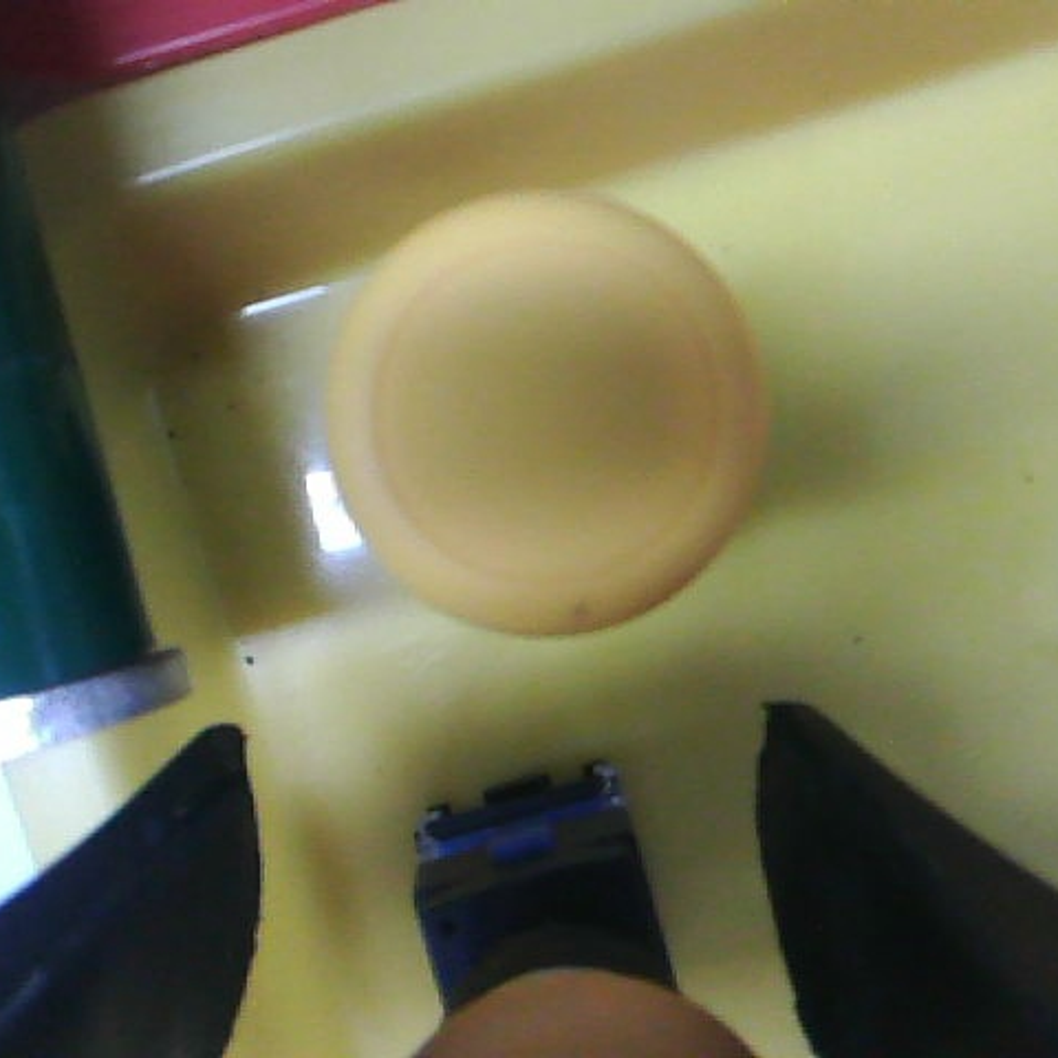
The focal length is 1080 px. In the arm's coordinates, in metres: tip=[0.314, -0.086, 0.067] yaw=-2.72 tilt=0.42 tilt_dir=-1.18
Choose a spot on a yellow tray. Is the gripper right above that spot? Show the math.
Yellow tray: pixel (948, 199)
Going straight down, the gripper lands at: (519, 728)
Error right in the image ≈ 0.070 m
Error up in the image ≈ 0.080 m
Image right, in the arm's axes = (cos(yaw), sin(yaw)) = (cos(-2.72), sin(-2.72)) = (-0.912, -0.409)
Image up, in the arm's axes = (-sin(yaw), cos(yaw)) = (0.409, -0.912)
Move = error right × image right + error up × image up = 0.070 × (-0.912, -0.409) + 0.080 × (0.409, -0.912) = (-0.031, -0.102) m
New position = tip + move = (0.314, -0.086) + (-0.031, -0.102) = (0.283, -0.188) m
Length of the move = √((-0.031)² + (-0.102)²) = 0.107 m
Lined up (within 0.02 m)? 0.107 ≥ 0.02, so no
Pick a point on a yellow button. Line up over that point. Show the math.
Yellow button: pixel (545, 402)
Going straight down, the gripper lands at: (519, 728)
Error right in the image ≈ 0.002 m
Error up in the image ≈ 0.039 m
Image right, in the arm's axes = (cos(yaw), sin(yaw)) = (cos(-2.72), sin(-2.72)) = (-0.912, -0.409)
Image up, in the arm's axes = (-sin(yaw), cos(yaw)) = (0.409, -0.912)
Move = error right × image right + error up × image up = 0.002 × (-0.912, -0.409) + 0.039 × (0.409, -0.912) = (0.014, -0.036) m
New position = tip + move = (0.314, -0.086) + (0.014, -0.036) = (0.328, -0.122) m
Length of the move = √(0.014² + (-0.036)²) = 0.039 m
Lined up already (within 0.02 m)? 0.039 ≥ 0.02, so no
